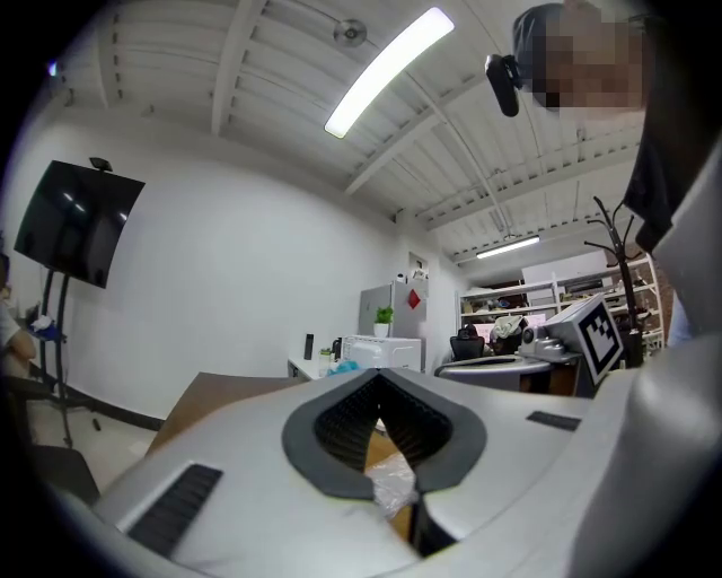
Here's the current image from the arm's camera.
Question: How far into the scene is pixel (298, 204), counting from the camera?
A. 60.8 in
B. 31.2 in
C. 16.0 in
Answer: A. 60.8 in

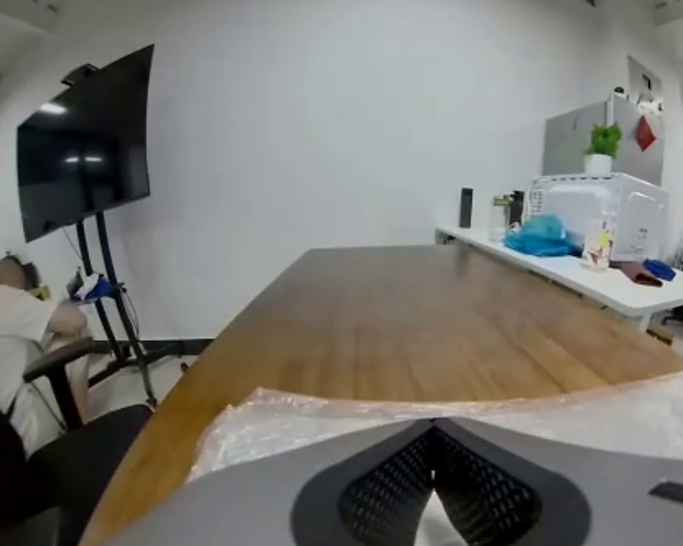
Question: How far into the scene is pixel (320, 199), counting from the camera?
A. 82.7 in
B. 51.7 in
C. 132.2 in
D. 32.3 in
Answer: B. 51.7 in

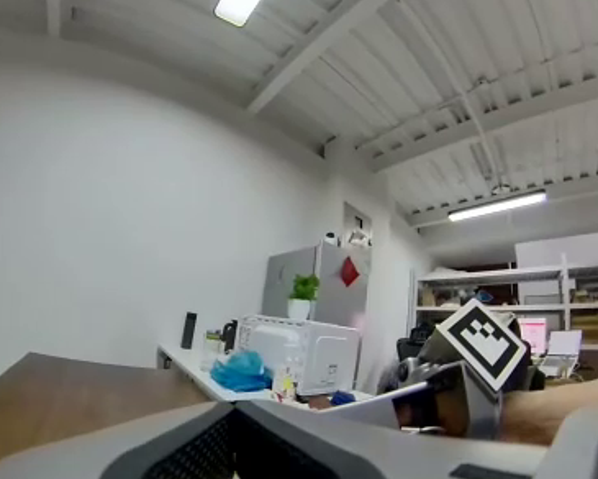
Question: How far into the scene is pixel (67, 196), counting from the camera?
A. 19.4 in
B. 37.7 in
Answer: B. 37.7 in

